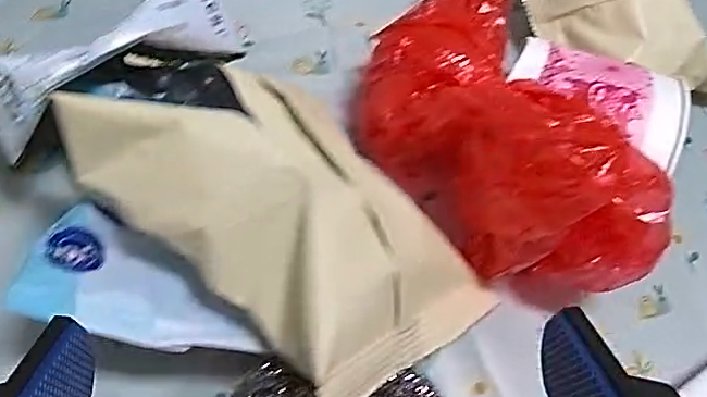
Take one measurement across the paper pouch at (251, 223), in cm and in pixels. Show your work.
Actual size ≈ 6.6 cm
Edges: (199, 277), (343, 130)
Size in the image = √((343 - 199)² + (277 - 130)²) = 206 px
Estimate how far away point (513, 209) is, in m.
0.221
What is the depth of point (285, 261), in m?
0.186
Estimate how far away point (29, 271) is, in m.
0.186
